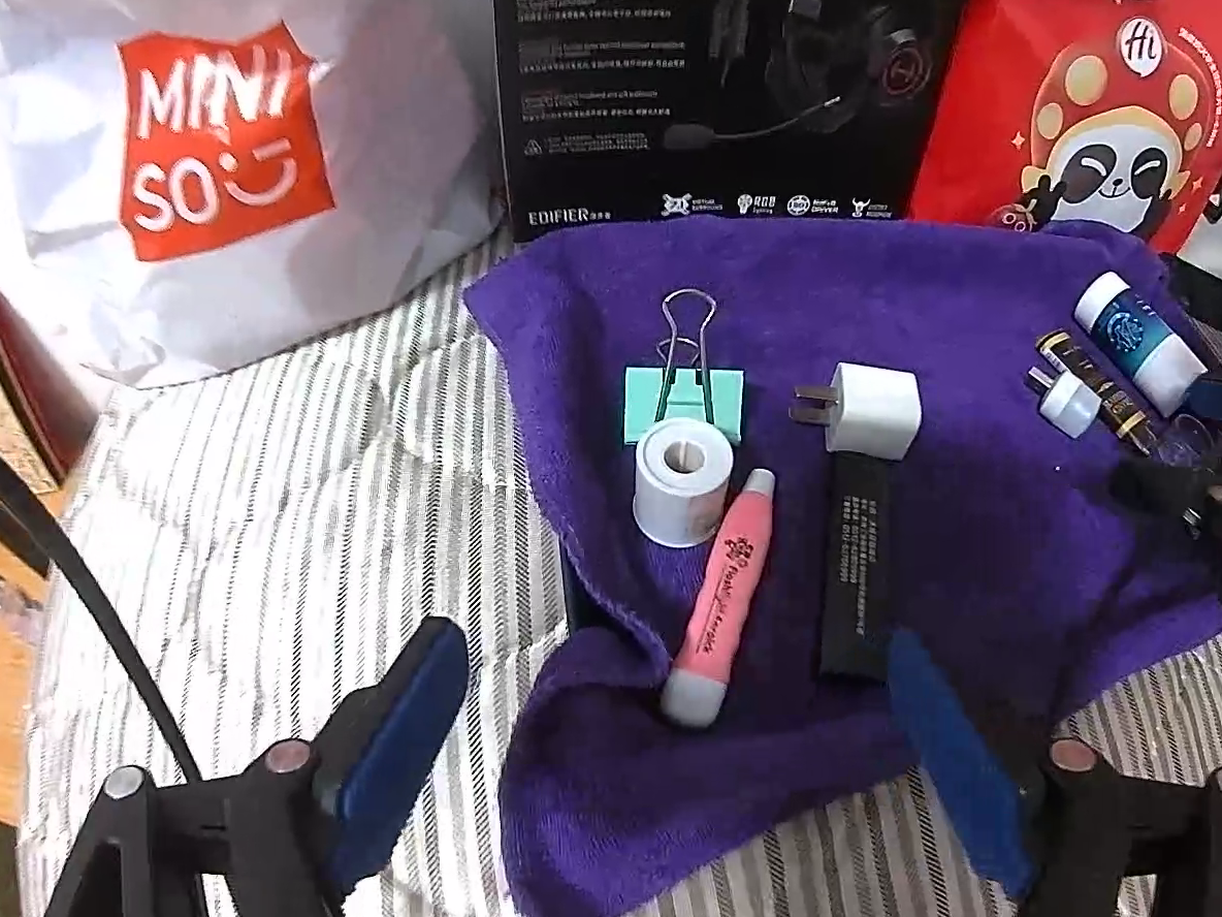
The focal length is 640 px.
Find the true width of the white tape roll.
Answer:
Something like 2.7 centimeters.
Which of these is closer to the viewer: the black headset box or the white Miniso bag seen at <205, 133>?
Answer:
The closer one is the white Miniso bag.
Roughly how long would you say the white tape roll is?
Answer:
Maybe 4.0 centimeters.
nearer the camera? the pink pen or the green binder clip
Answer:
The pink pen is closer.
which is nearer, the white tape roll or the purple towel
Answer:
The white tape roll sits closer.
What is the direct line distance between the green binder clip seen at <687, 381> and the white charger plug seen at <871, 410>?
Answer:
Just about 6.4 centimeters.
